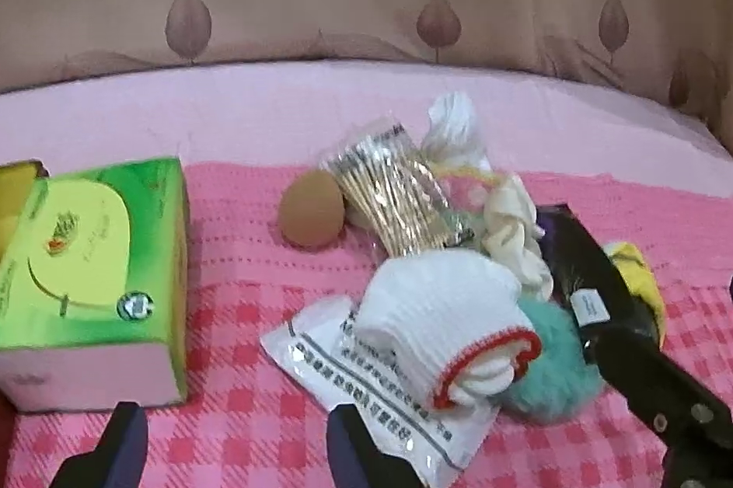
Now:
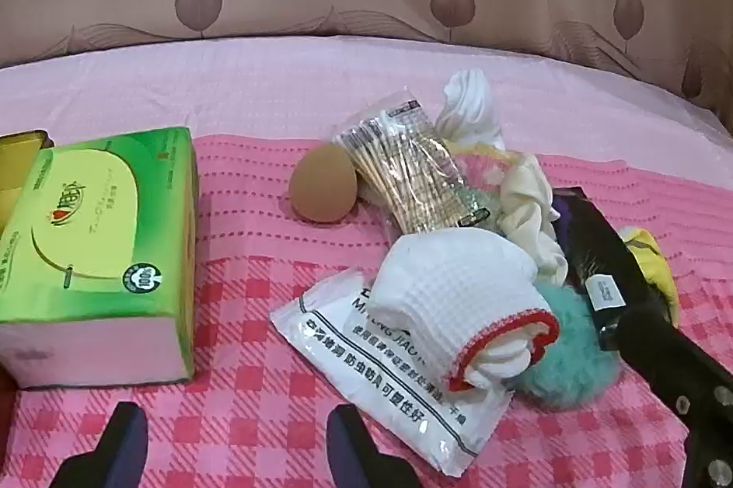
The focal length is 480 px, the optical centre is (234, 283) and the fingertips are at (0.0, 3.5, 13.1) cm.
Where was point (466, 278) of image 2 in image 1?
[450, 299]
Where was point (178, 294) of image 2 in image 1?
[170, 321]
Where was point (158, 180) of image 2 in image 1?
[150, 210]
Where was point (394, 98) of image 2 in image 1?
[380, 122]
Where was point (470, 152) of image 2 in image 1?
[454, 174]
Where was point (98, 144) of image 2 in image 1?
[91, 176]
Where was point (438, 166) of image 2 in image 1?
[422, 189]
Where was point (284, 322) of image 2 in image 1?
[274, 345]
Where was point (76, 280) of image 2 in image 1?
[72, 308]
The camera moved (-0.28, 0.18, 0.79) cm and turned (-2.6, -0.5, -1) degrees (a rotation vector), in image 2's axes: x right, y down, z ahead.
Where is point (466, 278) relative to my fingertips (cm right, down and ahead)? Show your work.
Match in image 1: (450, 299)
Lens distortion: too large to triangulate
Estimated depth ≈ 19.3 cm
Right of the camera ≈ 10.2 cm
Down from the camera ≈ -0.2 cm
Offset = (right, down, depth) − fingertips = (10.2, -0.2, 19.3) − (0.0, 3.5, 13.1) = (10.2, -3.7, 6.2) cm
Is that point where the fingertips would close? no
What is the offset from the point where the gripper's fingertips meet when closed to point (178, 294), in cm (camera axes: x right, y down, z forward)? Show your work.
Match in image 1: (170, 321)
Lens distortion: small
With the camera's turn undone = (170, 321) rotated by (2.6, 0.5, 1) degrees = (174, 298)
Shift in x = 174 − 178 = -4 px, too small to triangulate
Estimated depth ≈ 19.3 cm
Right of the camera = (x − centre x) × depth / focal length = (178 − 234) × 19.3 / 480 = -2.3 cm
Down from the camera = (y − centre y) × depth / focal length = (294 − 283) × 19.3 / 480 = 0.4 cm
Offset = (right, down, depth) − fingertips = (-2.3, 0.4, 19.3) − (0.0, 3.5, 13.1) = (-2.3, -3.1, 6.2) cm
Is that point where the fingertips would close? no
